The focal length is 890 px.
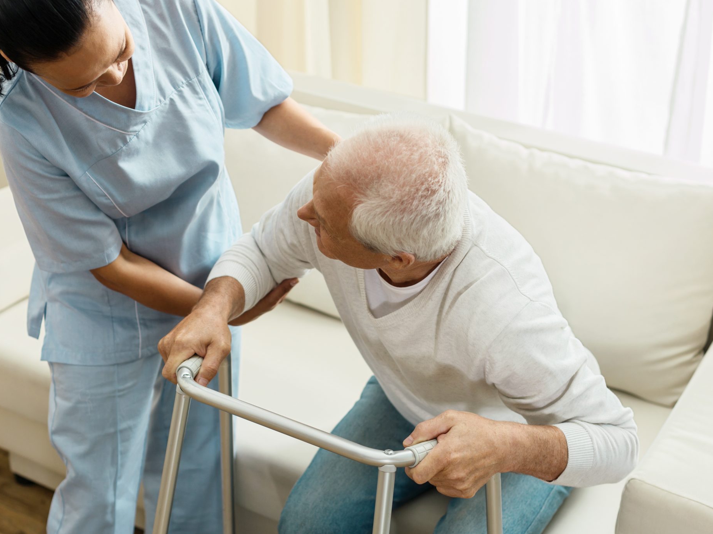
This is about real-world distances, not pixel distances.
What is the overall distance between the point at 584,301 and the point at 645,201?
0.22 meters

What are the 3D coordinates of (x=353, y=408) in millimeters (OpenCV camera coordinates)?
(-6, 247, 1551)

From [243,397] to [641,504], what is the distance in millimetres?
774

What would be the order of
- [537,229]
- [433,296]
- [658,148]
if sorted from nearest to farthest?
1. [433,296]
2. [537,229]
3. [658,148]

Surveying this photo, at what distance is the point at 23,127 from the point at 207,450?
2.22 ft

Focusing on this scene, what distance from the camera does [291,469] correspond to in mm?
1544

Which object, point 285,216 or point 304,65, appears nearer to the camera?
point 285,216

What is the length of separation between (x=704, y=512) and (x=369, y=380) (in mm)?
614

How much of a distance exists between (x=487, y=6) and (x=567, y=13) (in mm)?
205

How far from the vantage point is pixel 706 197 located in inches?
64.9

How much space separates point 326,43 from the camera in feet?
8.05

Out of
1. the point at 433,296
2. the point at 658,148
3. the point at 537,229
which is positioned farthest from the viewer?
the point at 658,148

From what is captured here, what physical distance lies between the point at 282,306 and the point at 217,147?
749mm

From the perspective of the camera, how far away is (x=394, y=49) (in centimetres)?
238

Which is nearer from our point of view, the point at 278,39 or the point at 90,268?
the point at 90,268

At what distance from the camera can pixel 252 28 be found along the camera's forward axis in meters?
2.57

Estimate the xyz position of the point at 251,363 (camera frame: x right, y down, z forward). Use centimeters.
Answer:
(-22, 20, 182)

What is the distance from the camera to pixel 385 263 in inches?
45.8

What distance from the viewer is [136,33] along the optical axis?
4.10ft

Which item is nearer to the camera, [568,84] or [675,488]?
[675,488]

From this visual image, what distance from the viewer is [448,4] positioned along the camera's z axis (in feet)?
7.53

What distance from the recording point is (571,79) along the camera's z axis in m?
2.17

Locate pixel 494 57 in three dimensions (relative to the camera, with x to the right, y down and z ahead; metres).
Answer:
(0.35, -0.53, 2.26)
